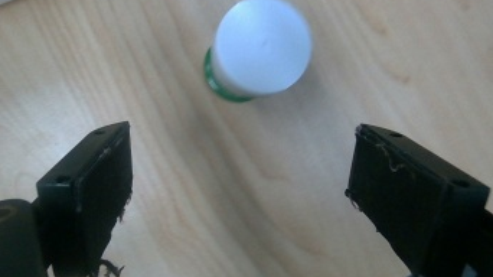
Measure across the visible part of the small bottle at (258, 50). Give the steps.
Physical size ≈ 3.9 cm
Edges: (217, 30), (302, 73)
Apparent size = √((302 - 217)² + (73 - 30)²) = 95 px
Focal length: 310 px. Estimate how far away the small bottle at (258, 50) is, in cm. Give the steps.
Depth = focal length × physical size / apparent size = 310 × 3.9 / 95 = 12.7 cm
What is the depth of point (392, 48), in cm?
19.5
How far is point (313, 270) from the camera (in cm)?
19.1
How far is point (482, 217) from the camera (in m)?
0.066
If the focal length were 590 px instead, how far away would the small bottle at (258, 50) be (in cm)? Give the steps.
Depth = focal length × physical size / apparent size = 590 × 3.9 / 95 = 24.2 cm
